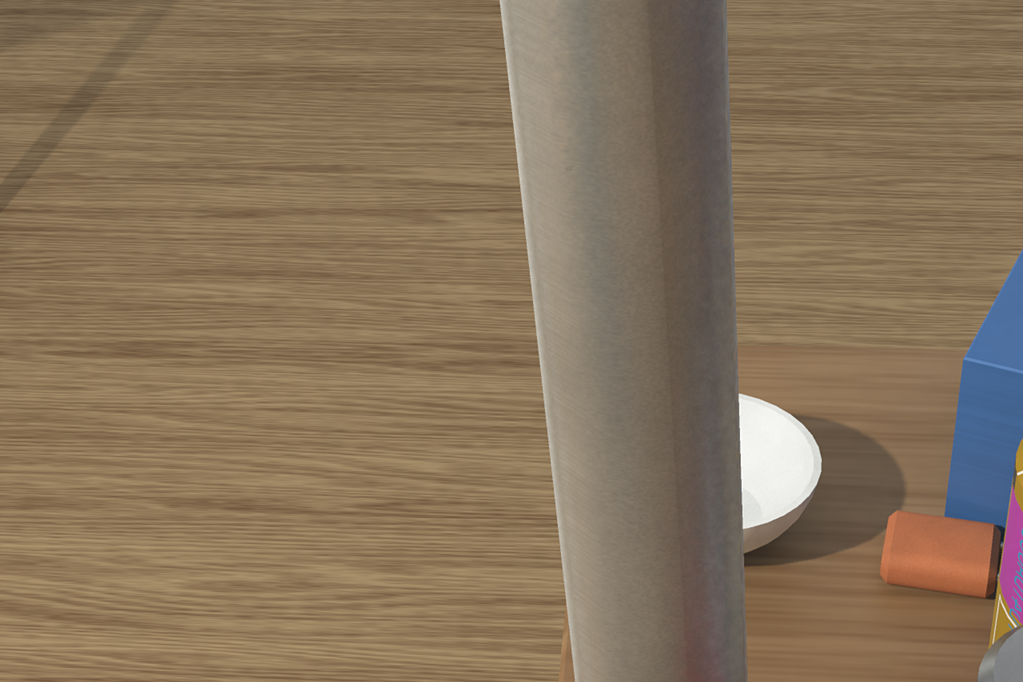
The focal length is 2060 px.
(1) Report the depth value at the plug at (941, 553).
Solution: 0.787 m
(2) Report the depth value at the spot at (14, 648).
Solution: 1.782 m
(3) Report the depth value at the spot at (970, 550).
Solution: 0.788 m
